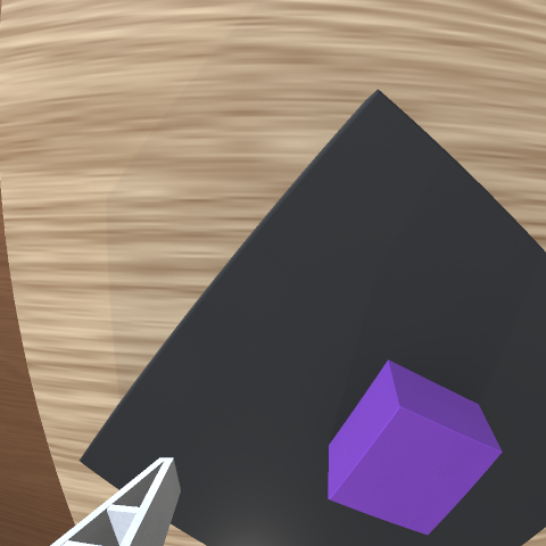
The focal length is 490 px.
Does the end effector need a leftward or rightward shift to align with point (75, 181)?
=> Left!
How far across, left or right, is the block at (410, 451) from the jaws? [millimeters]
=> Should be 7 mm right.
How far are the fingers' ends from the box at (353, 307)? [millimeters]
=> Around 50 mm, I'd say.
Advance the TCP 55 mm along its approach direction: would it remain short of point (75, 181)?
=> Yep
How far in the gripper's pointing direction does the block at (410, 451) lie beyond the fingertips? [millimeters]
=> Close to 13 mm.
